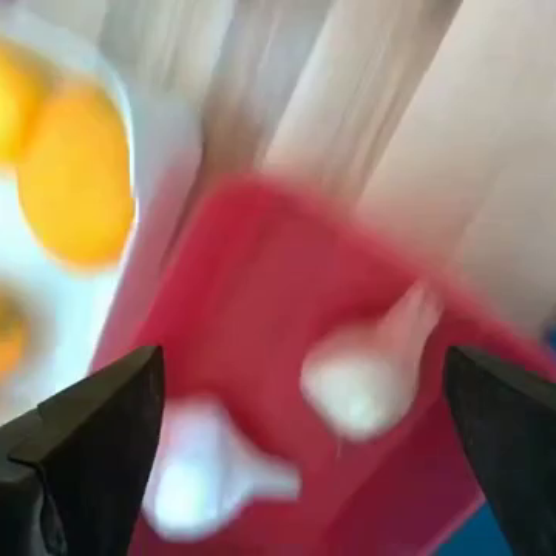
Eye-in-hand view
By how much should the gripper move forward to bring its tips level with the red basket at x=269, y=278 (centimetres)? Approximately 11.6 cm.
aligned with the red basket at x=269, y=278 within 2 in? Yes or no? Yes.
